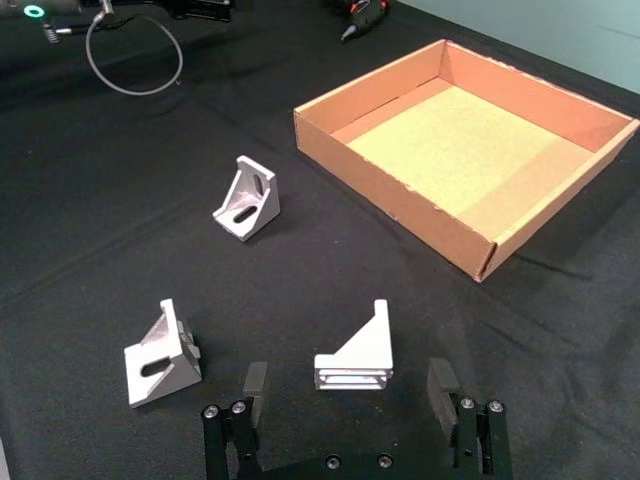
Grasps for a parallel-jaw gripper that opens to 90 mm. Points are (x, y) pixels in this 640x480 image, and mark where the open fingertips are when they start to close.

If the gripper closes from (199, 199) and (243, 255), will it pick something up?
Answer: No

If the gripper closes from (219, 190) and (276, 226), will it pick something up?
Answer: Yes

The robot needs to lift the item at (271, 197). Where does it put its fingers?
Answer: [[226, 179], [283, 229]]

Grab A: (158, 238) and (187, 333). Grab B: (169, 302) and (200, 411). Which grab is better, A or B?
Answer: B

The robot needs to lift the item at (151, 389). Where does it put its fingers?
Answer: [[155, 301], [195, 422]]

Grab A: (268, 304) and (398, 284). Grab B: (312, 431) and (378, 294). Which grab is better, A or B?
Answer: B

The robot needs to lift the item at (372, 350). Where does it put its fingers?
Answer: [[296, 403], [401, 320]]

